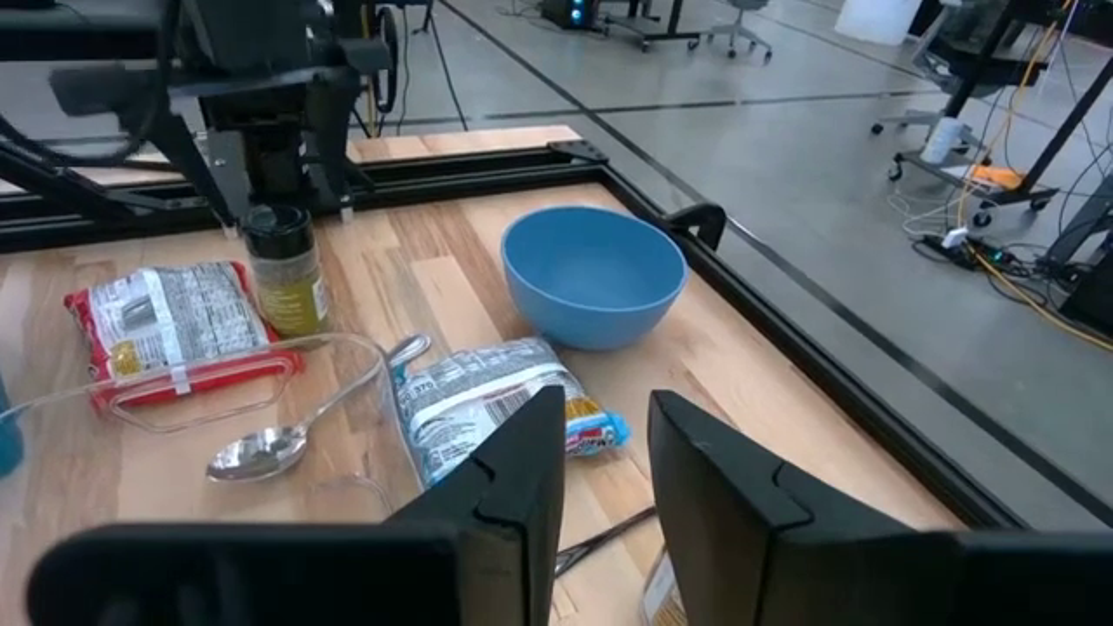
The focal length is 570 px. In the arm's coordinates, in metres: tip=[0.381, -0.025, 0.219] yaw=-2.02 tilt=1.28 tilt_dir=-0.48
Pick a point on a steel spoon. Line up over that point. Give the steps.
Steel spoon: pixel (256, 458)
Spot straight below the gripper: below the picture
Gap right in the picture ~ -0.169 m
Gap up in the picture ~ 0.142 m
Picture right, in the arm's axes = (cos(yaw), sin(yaw)) = (cos(-2.02), sin(-2.02)) = (-0.434, -0.901)
Picture up, in the arm's axes = (-sin(yaw), cos(yaw)) = (0.901, -0.434)
Move = gap right * picture right + gap up * picture up = -0.169 * (-0.434, -0.901) + 0.142 * (0.901, -0.434) = (0.201, 0.091) m
Target = tip + move = (0.381, -0.025) + (0.201, 0.091) = (0.582, 0.066) m
Distance to move = sqrt(0.201**2 + 0.091**2) = 0.221 m
Lined up already (within 0.02 m)? 0.221 >= 0.02, so no
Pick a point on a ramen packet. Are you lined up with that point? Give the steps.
Ramen packet: pixel (461, 397)
Spot straight below the gripper: below the picture
Gap right in the picture ~ -0.052 m
Gap up in the picture ~ 0.179 m
Picture right, in the arm's axes = (cos(yaw), sin(yaw)) = (cos(-2.02), sin(-2.02)) = (-0.434, -0.901)
Picture up, in the arm's axes = (-sin(yaw), cos(yaw)) = (0.901, -0.434)
Move = gap right * picture right + gap up * picture up = -0.052 * (-0.434, -0.901) + 0.179 * (0.901, -0.434) = (0.184, -0.031) m
Target = tip + move = (0.381, -0.025) + (0.184, -0.031) = (0.565, -0.056) m
Distance to move = sqrt(0.184**2 + (-0.031)**2) = 0.187 m
Lined up (within 0.02 m)? 0.187 >= 0.02, so no
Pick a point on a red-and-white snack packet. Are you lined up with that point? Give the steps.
Red-and-white snack packet: pixel (171, 315)
Spot straight below the gripper: below the picture
Gap right in the picture ~ -0.262 m
Gap up in the picture ~ 0.237 m
Picture right, in the arm's axes = (cos(yaw), sin(yaw)) = (cos(-2.02), sin(-2.02)) = (-0.434, -0.901)
Picture up, in the arm's axes = (-sin(yaw), cos(yaw)) = (0.901, -0.434)
Move = gap right * picture right + gap up * picture up = -0.262 * (-0.434, -0.901) + 0.237 * (0.901, -0.434) = (0.327, 0.133) m
Target = tip + move = (0.381, -0.025) + (0.327, 0.133) = (0.708, 0.108) m
Distance to move = sqrt(0.327**2 + 0.133**2) = 0.353 m
Lined up (within 0.02 m)? 0.353 >= 0.02, so no
